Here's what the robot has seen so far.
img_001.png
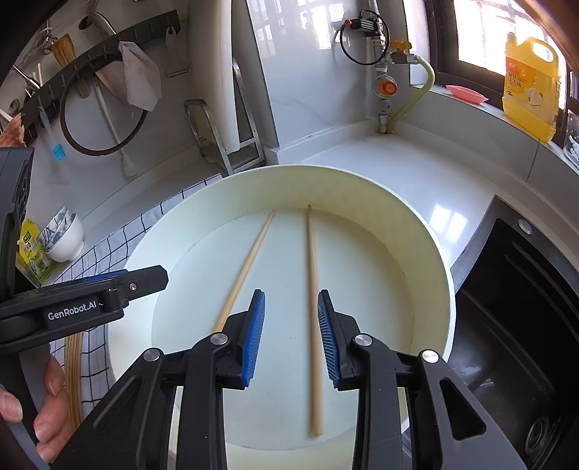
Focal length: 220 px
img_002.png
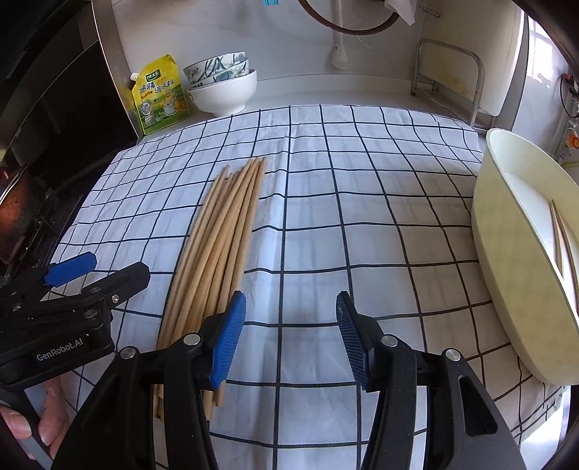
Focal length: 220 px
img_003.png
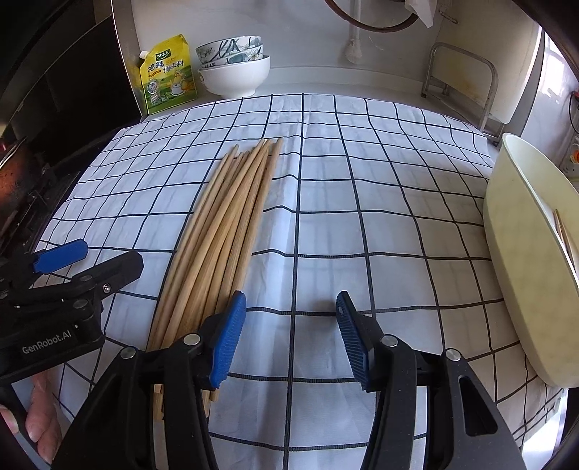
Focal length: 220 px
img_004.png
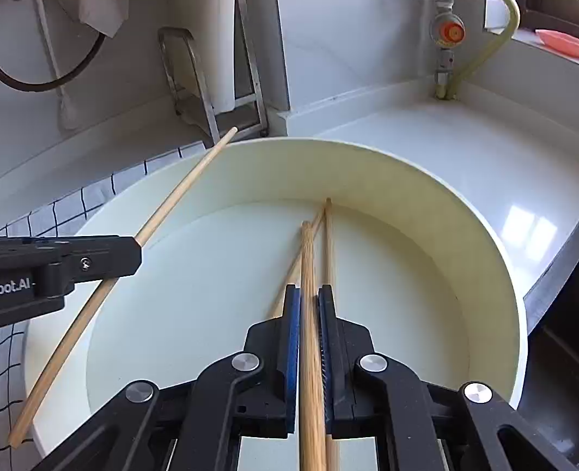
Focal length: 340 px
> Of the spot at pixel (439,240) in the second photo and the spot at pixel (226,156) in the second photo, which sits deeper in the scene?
spot at pixel (226,156) in the second photo
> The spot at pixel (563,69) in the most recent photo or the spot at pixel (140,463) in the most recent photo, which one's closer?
spot at pixel (140,463) in the most recent photo
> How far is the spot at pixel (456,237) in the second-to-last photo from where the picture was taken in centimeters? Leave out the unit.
14.7
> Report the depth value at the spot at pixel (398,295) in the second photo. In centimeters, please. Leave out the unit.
13.5
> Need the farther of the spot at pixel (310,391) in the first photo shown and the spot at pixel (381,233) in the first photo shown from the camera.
spot at pixel (381,233) in the first photo shown
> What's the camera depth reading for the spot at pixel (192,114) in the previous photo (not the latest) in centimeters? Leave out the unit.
28.7
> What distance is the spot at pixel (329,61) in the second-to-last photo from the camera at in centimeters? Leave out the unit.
35.2
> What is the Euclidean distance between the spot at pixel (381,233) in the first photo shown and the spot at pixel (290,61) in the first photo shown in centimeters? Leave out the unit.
32.2
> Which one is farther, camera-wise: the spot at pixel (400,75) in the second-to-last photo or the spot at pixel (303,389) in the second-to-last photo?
spot at pixel (400,75) in the second-to-last photo
